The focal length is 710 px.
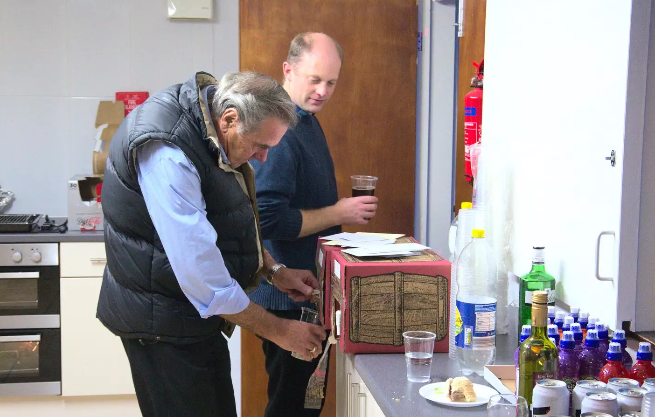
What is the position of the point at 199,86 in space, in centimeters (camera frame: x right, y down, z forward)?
(-32, -30, 176)

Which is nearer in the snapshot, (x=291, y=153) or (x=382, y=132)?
(x=291, y=153)

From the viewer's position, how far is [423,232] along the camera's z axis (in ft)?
10.8

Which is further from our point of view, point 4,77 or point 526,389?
point 4,77

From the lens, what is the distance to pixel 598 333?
4.15 feet

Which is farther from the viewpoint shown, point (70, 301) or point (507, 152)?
point (70, 301)

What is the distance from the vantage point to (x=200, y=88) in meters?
1.77

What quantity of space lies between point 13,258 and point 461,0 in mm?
2217

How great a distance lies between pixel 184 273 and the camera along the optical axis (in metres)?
1.58

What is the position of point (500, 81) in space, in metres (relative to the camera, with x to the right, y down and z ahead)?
(0.47, -0.35, 1.96)

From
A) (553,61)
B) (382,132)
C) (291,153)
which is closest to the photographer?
(553,61)

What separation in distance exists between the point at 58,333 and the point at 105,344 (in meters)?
0.22

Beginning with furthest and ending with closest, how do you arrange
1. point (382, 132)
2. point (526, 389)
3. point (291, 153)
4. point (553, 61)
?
point (382, 132)
point (291, 153)
point (553, 61)
point (526, 389)

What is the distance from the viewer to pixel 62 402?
10.9ft

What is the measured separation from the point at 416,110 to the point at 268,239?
1341 mm

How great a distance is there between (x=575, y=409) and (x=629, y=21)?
2.28 feet

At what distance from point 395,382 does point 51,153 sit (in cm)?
273

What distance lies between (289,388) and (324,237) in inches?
18.9

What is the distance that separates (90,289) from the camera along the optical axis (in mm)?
3217

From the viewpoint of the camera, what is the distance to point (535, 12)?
67.9 inches

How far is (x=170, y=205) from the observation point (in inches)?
60.7

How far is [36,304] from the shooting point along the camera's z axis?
126 inches

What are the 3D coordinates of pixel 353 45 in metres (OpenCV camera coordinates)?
(0.12, -0.72, 3.15)
